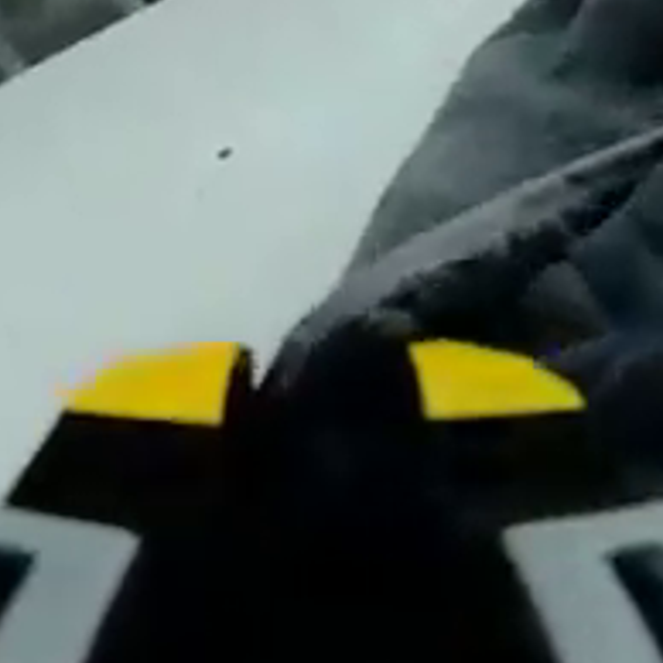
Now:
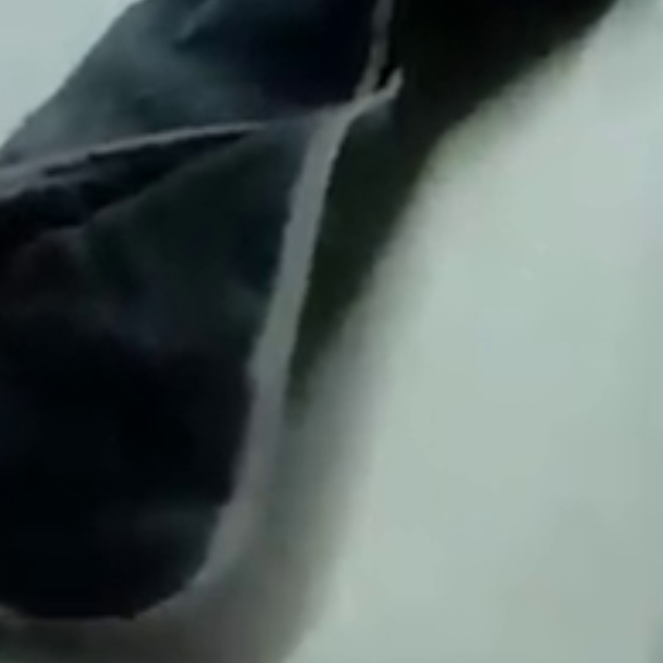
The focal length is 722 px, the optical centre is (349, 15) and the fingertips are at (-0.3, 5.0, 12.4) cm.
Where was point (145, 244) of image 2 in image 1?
[653, 257]
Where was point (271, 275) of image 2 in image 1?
out of view
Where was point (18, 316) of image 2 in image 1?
[562, 363]
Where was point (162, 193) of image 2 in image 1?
[643, 203]
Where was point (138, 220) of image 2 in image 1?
[637, 233]
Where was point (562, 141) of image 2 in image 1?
out of view
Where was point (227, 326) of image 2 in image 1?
out of view
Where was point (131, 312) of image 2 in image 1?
out of view
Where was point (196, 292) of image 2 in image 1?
out of view
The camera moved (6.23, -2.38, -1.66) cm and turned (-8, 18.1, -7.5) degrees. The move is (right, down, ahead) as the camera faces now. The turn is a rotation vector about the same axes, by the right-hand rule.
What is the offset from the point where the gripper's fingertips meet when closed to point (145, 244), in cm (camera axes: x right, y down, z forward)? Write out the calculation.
Same point in image 1: (653, 257)
Lens distortion: too large to triangulate
Depth by eye ≈ 16.5 cm
Right of the camera ≈ -5.0 cm
Down from the camera ≈ 5.6 cm
Offset = (right, down, depth) − fingertips = (-5.0, 5.6, 16.5) − (-0.3, 5.0, 12.4) = (-4.7, 0.6, 4.1) cm
Is that point where the fingertips would close? no
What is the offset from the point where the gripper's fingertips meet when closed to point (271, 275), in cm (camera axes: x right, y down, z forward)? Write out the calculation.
Same point in image 1: out of view, so can't triangulate
Depth by eye ≈ 16.0 cm
Right of the camera ≈ -1.8 cm
Down from the camera ≈ 6.0 cm
Offset = (right, down, depth) − fingertips = (-1.8, 6.0, 16.0) − (-0.3, 5.0, 12.4) = (-1.5, 1.0, 3.6) cm
Is that point where the fingertips would close? no
